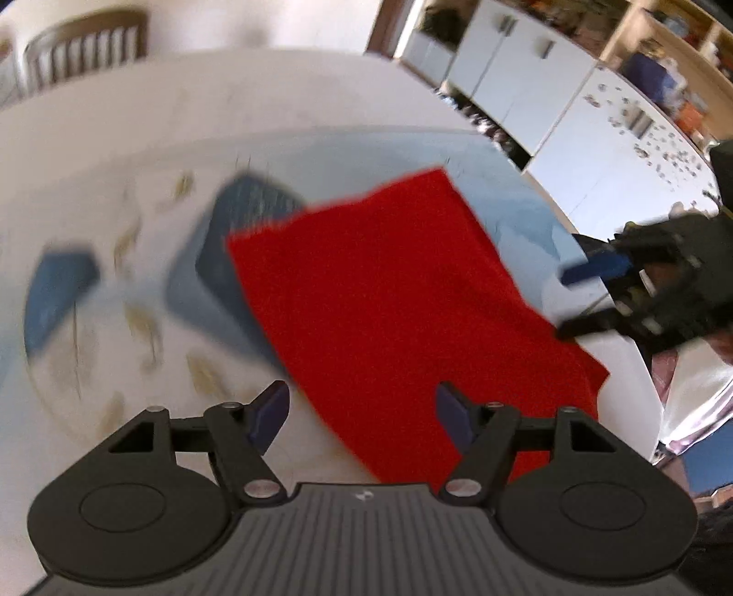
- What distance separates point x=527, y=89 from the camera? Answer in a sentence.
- The camera is separated from point x=527, y=89 by 164.2 centimeters.
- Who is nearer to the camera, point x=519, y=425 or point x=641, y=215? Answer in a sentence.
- Of point x=519, y=425 and point x=641, y=215, the lower depth value goes to point x=519, y=425.
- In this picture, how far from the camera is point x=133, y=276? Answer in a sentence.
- Measured from the camera, point x=133, y=276 is 17.2 centimeters away.
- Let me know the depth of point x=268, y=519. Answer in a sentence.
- Along the camera's viewing axis, point x=268, y=519 is 4.8 centimeters out.
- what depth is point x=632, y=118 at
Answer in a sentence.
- From the viewpoint of this photo, point x=632, y=118 is 113.6 centimeters away.
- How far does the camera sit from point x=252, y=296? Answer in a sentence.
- Seen from the camera, point x=252, y=296 lies at a depth of 18.7 centimeters.
